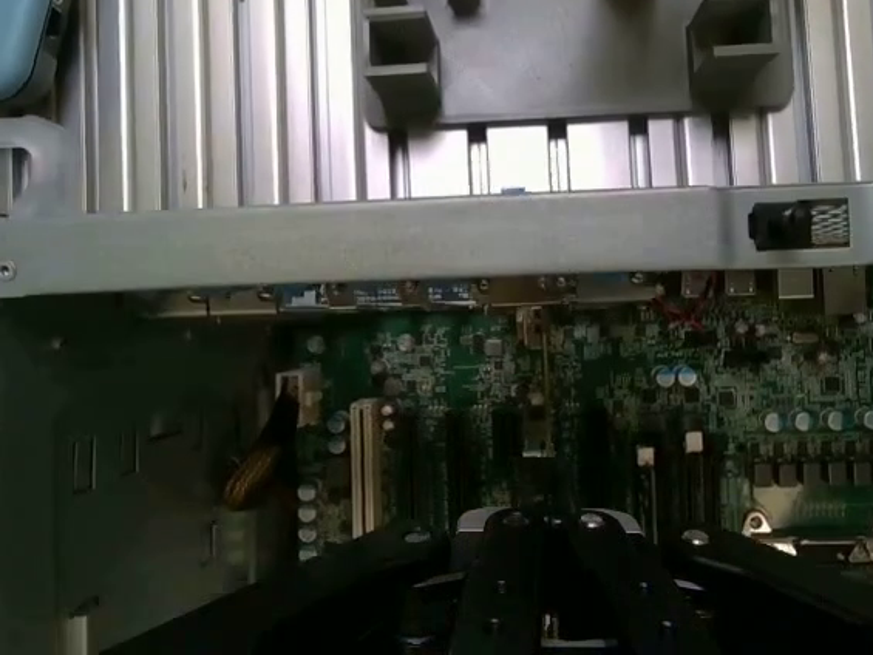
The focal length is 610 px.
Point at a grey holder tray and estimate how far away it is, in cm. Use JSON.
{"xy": [492, 25], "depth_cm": 30.0}
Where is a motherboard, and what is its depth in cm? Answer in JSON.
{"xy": [805, 416], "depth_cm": 25.9}
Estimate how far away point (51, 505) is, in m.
0.15
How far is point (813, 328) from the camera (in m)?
0.27
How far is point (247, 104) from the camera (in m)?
0.31
